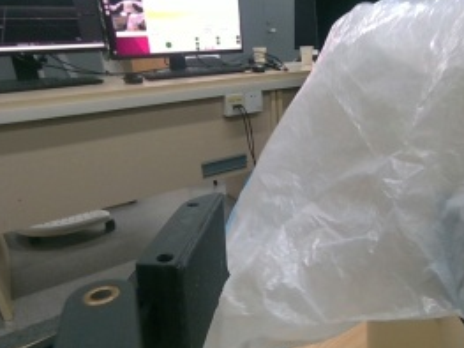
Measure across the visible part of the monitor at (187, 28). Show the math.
Actual size ≈ 57.7 cm
Edges: (106, 28), (240, 28)
Apparent size = 240 - 106 = 134 px
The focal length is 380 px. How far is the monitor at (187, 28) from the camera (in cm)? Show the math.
Distance = focal length · actual size / apparent size = 380 · 57.7 / 134 = 163.6 cm
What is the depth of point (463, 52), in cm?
9.1
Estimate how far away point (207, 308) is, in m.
0.090
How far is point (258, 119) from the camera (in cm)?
162.5
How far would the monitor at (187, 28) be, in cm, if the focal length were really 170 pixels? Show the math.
Distance = focal length · actual size / apparent size = 170 · 57.7 / 134 = 73.2 cm
